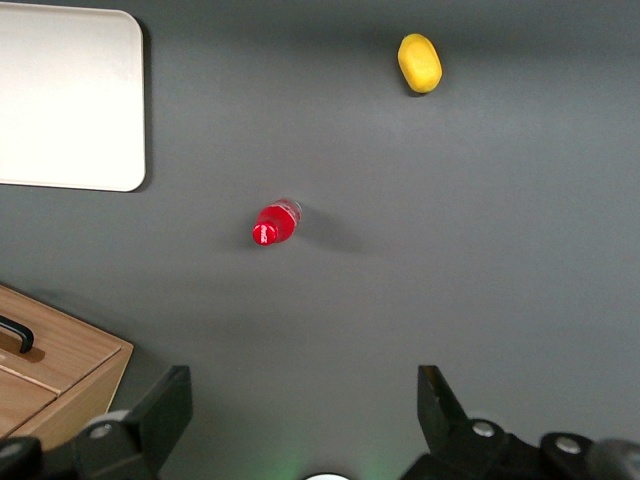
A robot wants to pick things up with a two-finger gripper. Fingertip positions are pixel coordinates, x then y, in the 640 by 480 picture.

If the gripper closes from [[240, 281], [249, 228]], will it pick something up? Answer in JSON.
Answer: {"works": false, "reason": "finger_hits_object"}

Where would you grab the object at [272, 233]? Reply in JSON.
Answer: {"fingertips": [[266, 256], [277, 202]]}

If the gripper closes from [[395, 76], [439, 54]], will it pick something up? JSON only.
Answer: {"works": true}

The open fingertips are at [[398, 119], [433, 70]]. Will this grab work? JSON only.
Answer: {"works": false, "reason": "finger_hits_object"}

